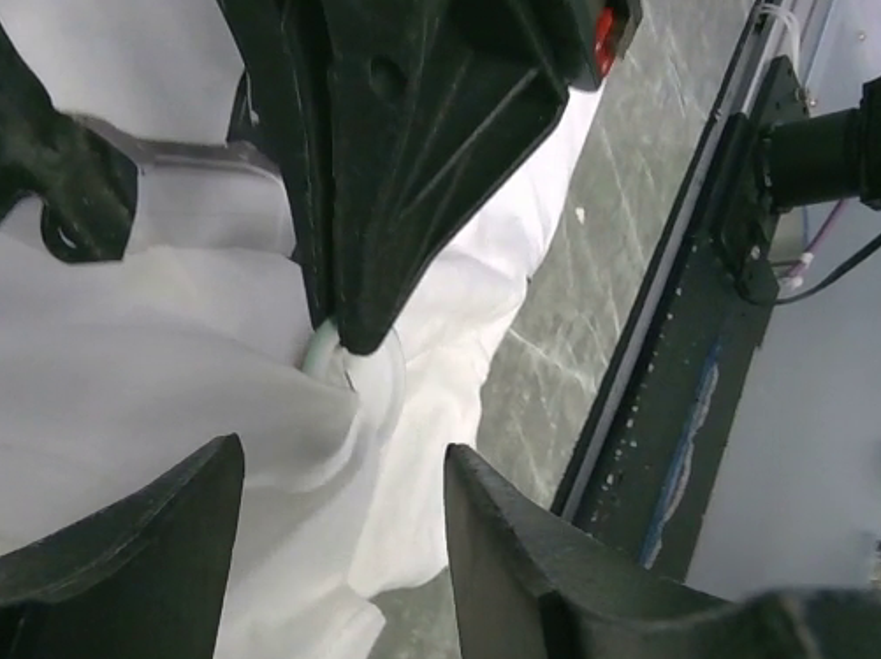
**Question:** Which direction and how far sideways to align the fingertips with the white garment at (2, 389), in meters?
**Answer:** I'd say 0.101 metres to the left.

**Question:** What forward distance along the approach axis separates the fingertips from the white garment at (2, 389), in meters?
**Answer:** It's 0.041 metres.

